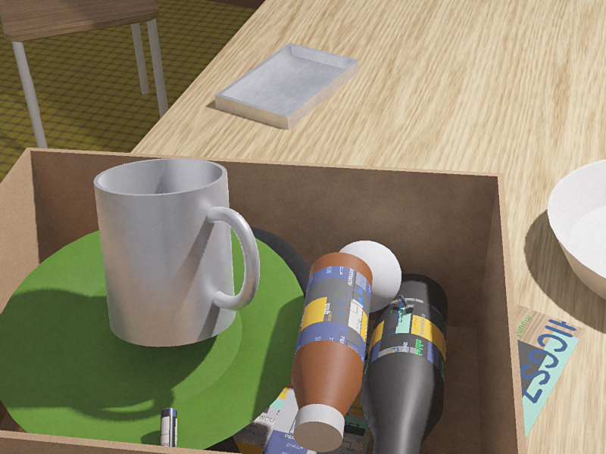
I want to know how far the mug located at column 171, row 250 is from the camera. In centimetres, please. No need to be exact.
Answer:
56 cm.
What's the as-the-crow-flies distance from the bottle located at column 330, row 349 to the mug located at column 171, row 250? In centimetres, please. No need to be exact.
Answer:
12 cm.
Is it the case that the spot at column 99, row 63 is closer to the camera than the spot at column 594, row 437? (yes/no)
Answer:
No.
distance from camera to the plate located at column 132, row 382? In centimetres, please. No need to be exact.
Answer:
60 cm.
